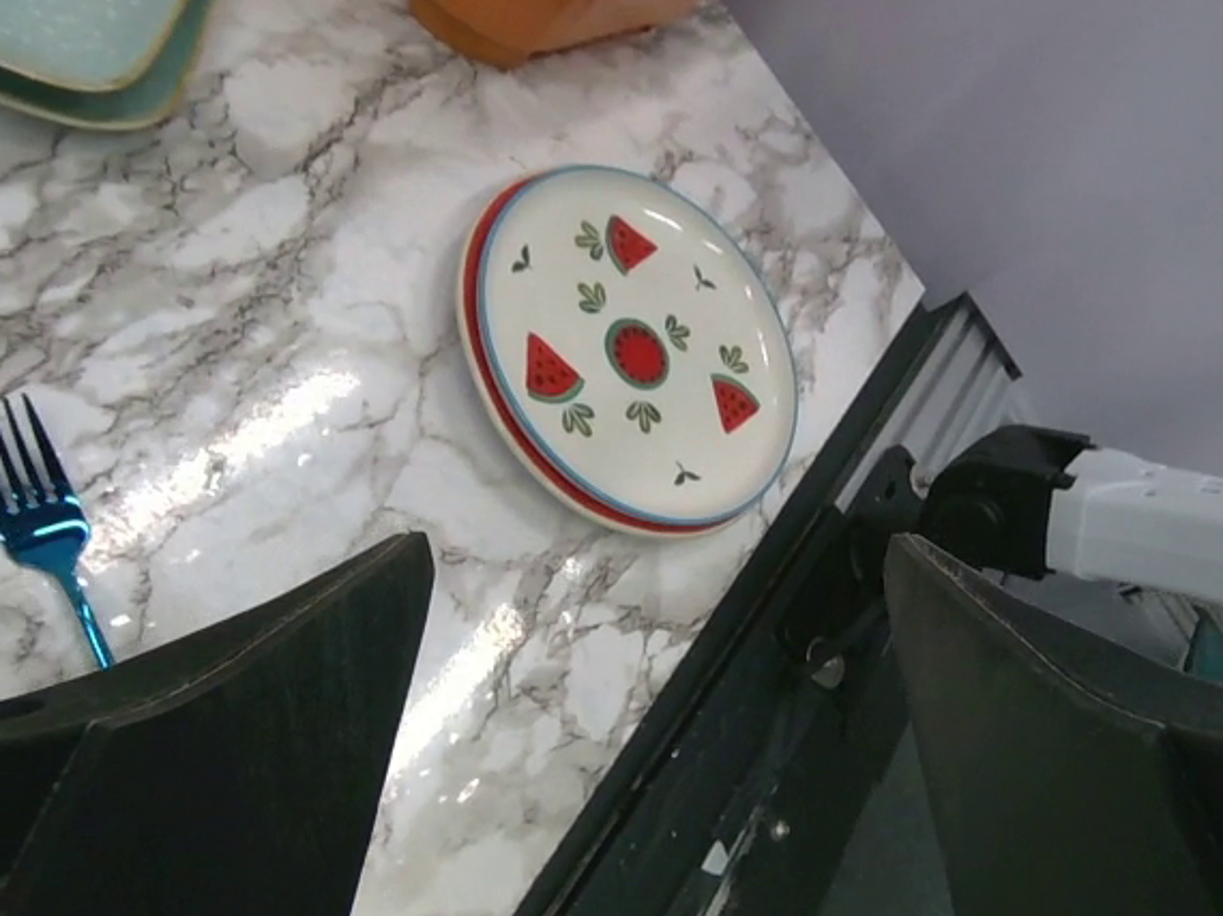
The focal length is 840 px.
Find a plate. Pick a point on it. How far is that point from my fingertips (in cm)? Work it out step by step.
Where the fingertips would meet: at (656, 556), depth ≈ 14.9 cm
Plate: at (631, 333), depth ≈ 46.0 cm
Forward = object depth − fingertip depth = 46.0 − 14.9 = 31.1 cm
Right of the fingertips ≈ -2.7 cm
Down from the fingertips ≈ -8.2 cm
Distance = √(forward² + right² + down²) = √(31.1² + (-2.7)² + (-8.2)²) = 32.3 cm
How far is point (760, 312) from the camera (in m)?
0.52
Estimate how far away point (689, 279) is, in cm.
50.0
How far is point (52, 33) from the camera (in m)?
0.31
